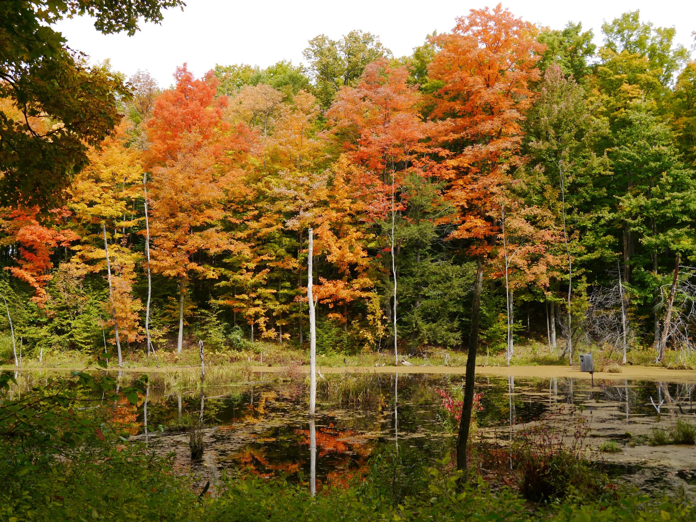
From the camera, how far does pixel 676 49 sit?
2772cm

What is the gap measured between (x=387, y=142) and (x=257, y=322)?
448 inches

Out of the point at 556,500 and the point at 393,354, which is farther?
the point at 393,354

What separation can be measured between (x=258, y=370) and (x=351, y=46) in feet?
76.4

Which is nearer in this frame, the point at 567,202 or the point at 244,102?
the point at 567,202

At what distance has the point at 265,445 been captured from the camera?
8.88m

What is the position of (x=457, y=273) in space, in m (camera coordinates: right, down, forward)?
(5.48, 0.61, 24.25)

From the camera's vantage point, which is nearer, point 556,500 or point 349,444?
point 556,500

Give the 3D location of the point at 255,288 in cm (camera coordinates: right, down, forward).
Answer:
(-498, 146, 2619)

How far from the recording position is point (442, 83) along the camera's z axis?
29578mm

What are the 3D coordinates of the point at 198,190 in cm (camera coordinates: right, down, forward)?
(-728, -344, 2369)

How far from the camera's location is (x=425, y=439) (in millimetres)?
8828

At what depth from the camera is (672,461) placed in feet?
23.1

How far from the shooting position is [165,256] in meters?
24.3

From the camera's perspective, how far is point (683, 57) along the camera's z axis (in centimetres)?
2742

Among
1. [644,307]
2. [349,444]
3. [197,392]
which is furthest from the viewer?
[644,307]

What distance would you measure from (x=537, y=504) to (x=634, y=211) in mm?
23492

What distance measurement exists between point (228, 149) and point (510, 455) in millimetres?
25646

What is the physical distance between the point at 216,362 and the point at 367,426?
14.1 m

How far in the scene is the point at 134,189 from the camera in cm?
2509

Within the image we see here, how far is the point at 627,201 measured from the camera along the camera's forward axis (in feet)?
76.1

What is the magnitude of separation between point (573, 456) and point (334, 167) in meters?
19.9

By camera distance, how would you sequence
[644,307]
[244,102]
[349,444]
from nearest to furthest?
[349,444] < [644,307] < [244,102]
